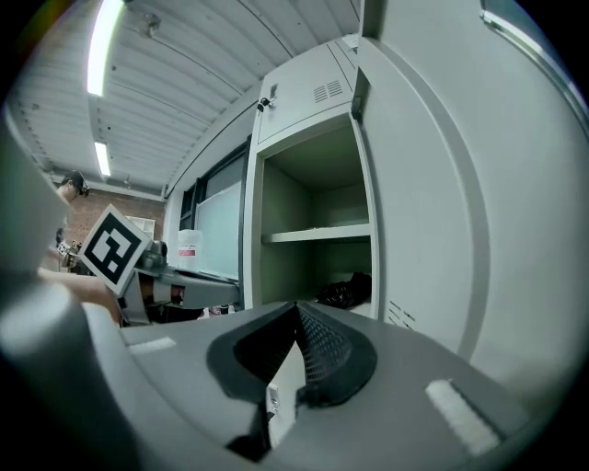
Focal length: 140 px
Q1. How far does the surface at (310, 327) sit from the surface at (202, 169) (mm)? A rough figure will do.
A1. ~3043 mm

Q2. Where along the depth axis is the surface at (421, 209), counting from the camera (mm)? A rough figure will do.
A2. ~86 mm

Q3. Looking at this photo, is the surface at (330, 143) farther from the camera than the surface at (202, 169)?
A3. no

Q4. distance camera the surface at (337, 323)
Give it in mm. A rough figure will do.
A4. ~70 mm

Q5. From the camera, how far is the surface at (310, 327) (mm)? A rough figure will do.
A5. ~82 mm

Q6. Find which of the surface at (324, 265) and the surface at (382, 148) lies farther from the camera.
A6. the surface at (324, 265)

